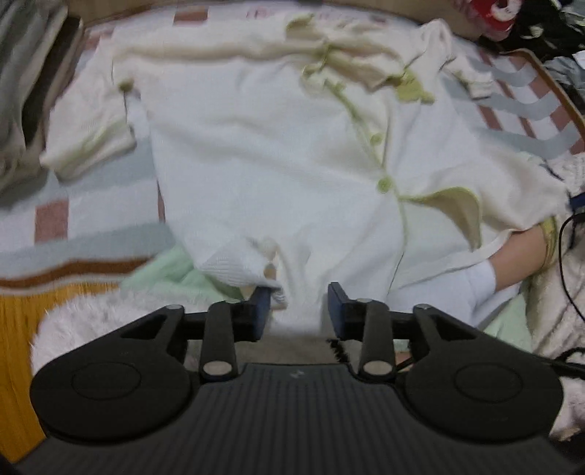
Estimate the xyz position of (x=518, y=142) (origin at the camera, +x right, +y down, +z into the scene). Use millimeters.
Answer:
(520, -231, 466)

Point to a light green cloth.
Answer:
(171,270)

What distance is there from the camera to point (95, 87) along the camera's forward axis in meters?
0.295

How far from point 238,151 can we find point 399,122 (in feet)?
0.770

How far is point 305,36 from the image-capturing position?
0.365 meters

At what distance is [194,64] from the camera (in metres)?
0.331

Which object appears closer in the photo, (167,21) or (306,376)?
(306,376)

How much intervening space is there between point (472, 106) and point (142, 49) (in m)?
0.640

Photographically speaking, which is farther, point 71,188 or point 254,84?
point 254,84

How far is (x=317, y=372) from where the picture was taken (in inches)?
2.46

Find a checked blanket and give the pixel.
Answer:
(51, 216)

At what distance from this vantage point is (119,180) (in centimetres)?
27.7

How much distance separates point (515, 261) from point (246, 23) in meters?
0.553

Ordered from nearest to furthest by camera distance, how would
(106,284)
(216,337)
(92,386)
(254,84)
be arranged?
(92,386) → (216,337) → (106,284) → (254,84)

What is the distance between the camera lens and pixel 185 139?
0.946 feet

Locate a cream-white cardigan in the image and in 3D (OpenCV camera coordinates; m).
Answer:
(263, 154), at (-0.037, -0.093, 0.287)

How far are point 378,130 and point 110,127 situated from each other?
14.32 inches

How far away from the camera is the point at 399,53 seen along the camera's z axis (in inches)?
16.56

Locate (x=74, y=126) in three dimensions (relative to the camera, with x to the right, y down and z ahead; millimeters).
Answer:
(-323, -164, 275)

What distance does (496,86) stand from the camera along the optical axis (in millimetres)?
520
